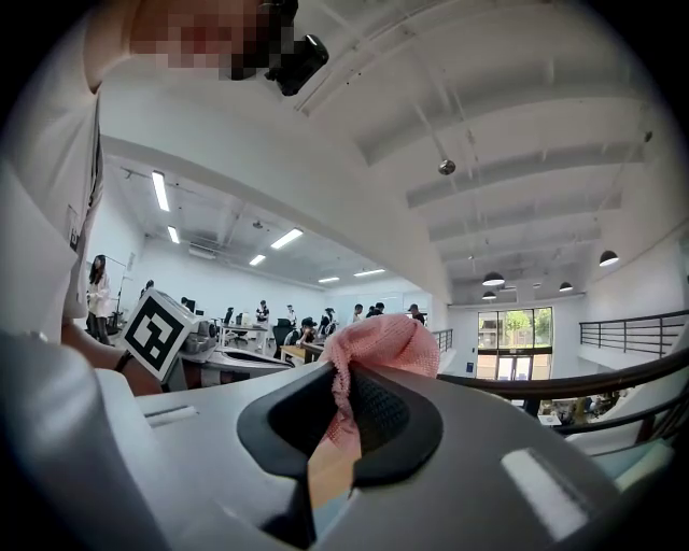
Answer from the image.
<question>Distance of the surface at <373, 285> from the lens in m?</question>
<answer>About 6.38 metres</answer>
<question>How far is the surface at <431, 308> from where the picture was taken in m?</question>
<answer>About 5.20 metres</answer>
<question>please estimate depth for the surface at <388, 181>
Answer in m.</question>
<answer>About 2.88 metres</answer>
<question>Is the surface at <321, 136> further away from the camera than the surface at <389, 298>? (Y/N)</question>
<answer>N</answer>
